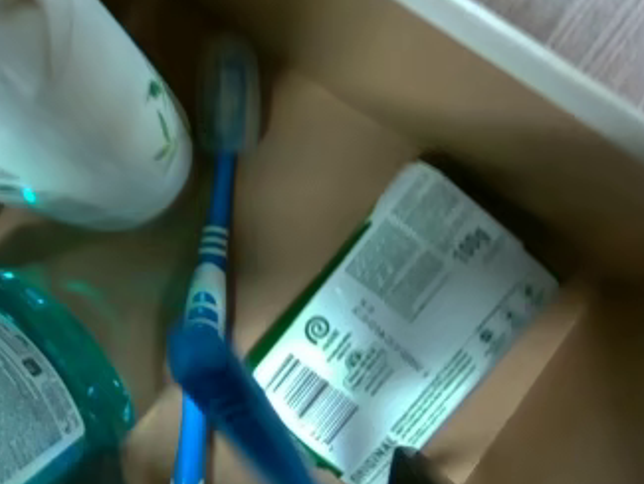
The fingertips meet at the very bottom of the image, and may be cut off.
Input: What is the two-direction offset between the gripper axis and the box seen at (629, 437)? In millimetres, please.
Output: Right 88 millimetres and down 34 millimetres.
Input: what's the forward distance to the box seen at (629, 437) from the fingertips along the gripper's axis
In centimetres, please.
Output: 4.6 centimetres.
